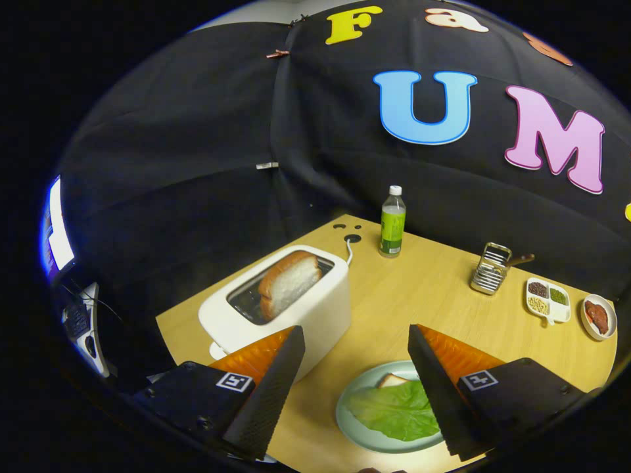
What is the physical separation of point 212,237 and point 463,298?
863 millimetres

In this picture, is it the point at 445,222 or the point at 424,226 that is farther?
the point at 424,226

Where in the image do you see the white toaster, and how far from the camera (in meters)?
(289, 309), 0.221 meters

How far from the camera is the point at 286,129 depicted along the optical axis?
0.819 m

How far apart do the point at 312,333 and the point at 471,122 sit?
68.4 centimetres

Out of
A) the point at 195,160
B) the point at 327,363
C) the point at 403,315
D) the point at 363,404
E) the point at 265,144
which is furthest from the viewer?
the point at 265,144

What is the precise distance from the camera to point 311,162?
0.884m

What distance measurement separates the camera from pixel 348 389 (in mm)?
229

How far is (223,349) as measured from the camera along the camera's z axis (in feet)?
0.579

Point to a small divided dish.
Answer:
[549, 299]

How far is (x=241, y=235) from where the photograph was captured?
87.9cm

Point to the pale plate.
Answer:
(351, 424)

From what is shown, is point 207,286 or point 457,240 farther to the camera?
point 207,286

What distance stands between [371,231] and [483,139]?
0.509 meters

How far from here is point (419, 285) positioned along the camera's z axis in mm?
445

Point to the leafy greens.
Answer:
(394, 410)

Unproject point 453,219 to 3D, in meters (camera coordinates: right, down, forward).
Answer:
(0.427, -0.068, 0.576)

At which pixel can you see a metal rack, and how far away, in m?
[491,270], 0.367 m

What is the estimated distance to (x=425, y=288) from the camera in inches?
16.96

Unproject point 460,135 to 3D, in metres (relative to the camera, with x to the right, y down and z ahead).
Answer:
(0.388, -0.343, 0.446)

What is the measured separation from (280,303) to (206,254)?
69.9cm

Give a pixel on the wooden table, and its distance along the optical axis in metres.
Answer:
[421,288], 0.435 metres

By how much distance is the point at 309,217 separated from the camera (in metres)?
1.022
